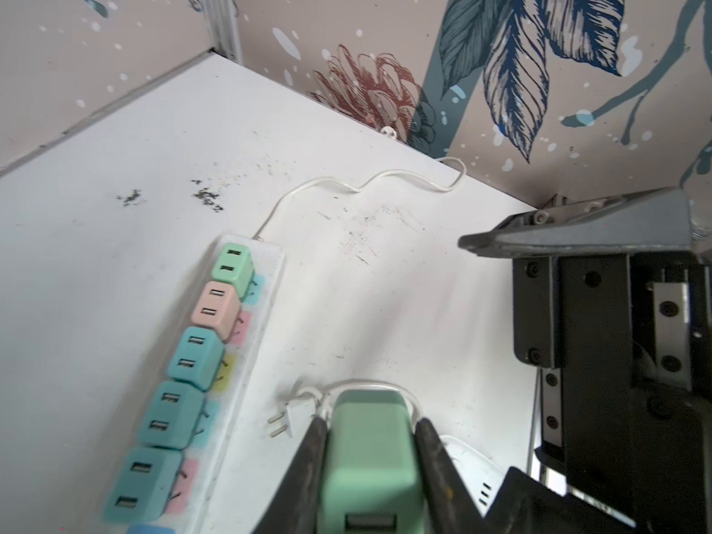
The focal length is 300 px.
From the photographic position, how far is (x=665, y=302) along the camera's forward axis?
115 millimetres

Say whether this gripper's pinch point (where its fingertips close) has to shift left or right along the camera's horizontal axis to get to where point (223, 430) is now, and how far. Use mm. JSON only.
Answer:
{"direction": "left", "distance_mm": 119}

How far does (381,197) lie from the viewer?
476 millimetres

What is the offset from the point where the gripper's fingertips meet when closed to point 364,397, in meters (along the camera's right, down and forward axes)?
(-0.001, -0.008, 0.008)

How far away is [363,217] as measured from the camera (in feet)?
1.479

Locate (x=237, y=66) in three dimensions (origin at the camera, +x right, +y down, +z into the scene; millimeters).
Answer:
(-228, -364, 586)

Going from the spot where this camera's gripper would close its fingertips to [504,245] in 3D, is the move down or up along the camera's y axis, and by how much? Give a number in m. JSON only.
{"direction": "up", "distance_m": 0.055}

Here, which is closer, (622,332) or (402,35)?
(622,332)

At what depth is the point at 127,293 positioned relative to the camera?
349 mm

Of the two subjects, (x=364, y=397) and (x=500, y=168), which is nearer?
(x=364, y=397)

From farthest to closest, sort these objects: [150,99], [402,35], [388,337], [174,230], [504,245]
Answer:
[150,99]
[402,35]
[174,230]
[388,337]
[504,245]

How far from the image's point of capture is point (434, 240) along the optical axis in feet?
1.470

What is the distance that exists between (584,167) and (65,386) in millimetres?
740

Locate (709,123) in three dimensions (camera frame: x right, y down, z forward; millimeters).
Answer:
(475, -179, 374)

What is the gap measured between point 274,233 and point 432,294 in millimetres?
228

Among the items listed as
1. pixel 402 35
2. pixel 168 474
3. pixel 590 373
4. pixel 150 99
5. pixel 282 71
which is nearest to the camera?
pixel 590 373

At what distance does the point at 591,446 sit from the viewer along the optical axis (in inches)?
5.10

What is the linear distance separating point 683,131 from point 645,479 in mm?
517

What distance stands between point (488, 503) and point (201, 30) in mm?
832

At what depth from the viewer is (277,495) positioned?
6.7 cm

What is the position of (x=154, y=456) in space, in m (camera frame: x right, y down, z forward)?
(-0.141, 0.125, 0.221)

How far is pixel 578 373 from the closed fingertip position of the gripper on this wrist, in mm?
107

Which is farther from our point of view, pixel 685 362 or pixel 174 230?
pixel 174 230

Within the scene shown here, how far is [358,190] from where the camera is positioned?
0.470 meters

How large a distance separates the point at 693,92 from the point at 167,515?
2.317ft

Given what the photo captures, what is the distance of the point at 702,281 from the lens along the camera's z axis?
0.356ft

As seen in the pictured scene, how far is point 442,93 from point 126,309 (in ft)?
1.773
